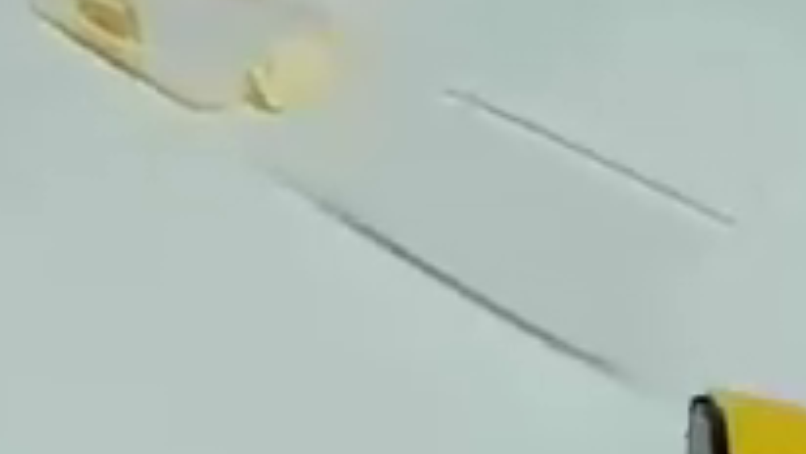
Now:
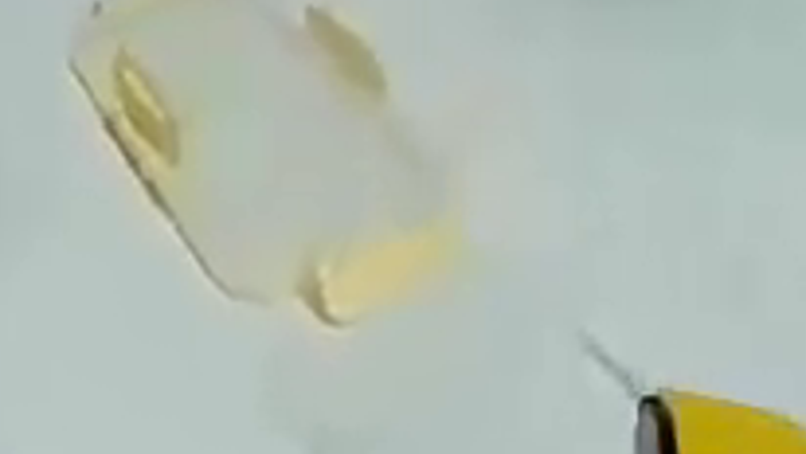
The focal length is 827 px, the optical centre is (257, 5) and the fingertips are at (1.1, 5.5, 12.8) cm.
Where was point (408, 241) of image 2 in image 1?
[314, 58]
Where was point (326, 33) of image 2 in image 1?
out of view
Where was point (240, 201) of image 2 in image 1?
[188, 56]
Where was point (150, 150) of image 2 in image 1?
[114, 38]
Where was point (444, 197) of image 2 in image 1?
[338, 32]
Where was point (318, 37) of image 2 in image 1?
out of view
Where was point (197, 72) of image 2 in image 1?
out of view
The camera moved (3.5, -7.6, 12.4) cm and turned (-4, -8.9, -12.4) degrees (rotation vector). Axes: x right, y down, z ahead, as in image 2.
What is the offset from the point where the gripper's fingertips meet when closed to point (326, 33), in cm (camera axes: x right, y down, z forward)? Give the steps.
In image 1: out of view, so can't triangulate
Estimated depth ≈ 37.2 cm
Right of the camera = (x − centre x) × depth / focal length = (326 − 257) × 37.2 / 827 = 3.1 cm
Down from the camera = (y − centre y) × depth / focal length = (33 − 5) × 37.2 / 827 = 1.3 cm
Offset = (right, down, depth) − fingertips = (3.1, 1.3, 37.2) − (1.1, 5.5, 12.8) = (2.0, -4.2, 24.4) cm
Between the fingers? no
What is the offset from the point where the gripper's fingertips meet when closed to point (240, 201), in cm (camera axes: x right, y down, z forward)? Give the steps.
In image 1: (188, 56)
Lens distortion: small
Without the rotation = (188, 56) rotated by (4, 8.9, 12.4) degrees = (313, -4)
Parallax in y = -4 − 201 = -205 px
Pixels from centre = -4 − 5 = -9 px
Depth = (focal length × move down − pixels from centre × move ahead) / parallax = (827 × (-7.6) − (-9) × 12.4) / (-205) = (-6285.2 − (-111.6)) / (-205) = -6173.6 / (-205) = 30.1 cm
Right of the camera ≈ -0.6 cm
Down from the camera ≈ 7.3 cm
Offset = (right, down, depth) − fingertips = (-0.6, 7.3, 30.1) − (1.1, 5.5, 12.8) = (-1.7, 1.8, 17.3) cm
Between the fingers? no
